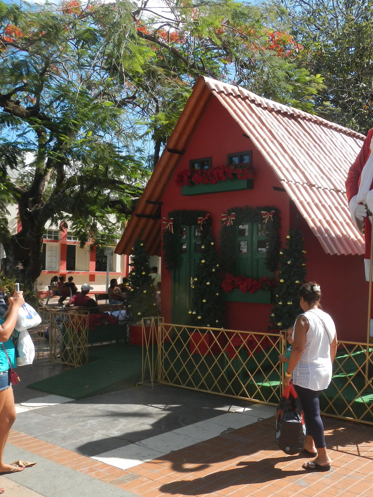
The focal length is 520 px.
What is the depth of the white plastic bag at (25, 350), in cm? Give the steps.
Edges: (25, 329), (25, 365)
Real span ≈ 35.1 cm
Span in pixels = 365 - 329 = 36 px
Distance = focal length * real span / span in pixels = 520 * 35.1 / 36 = 507.0 cm
